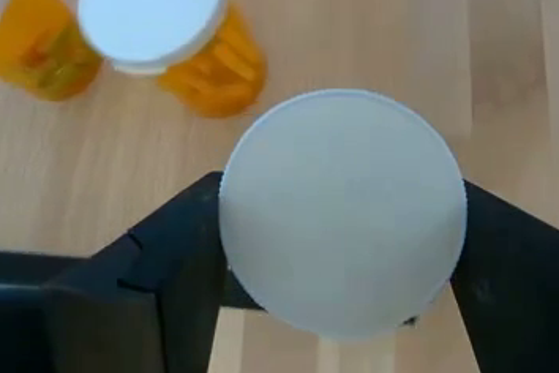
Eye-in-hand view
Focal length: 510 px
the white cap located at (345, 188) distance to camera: 10.4 centimeters.
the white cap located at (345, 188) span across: 4.3 centimeters.
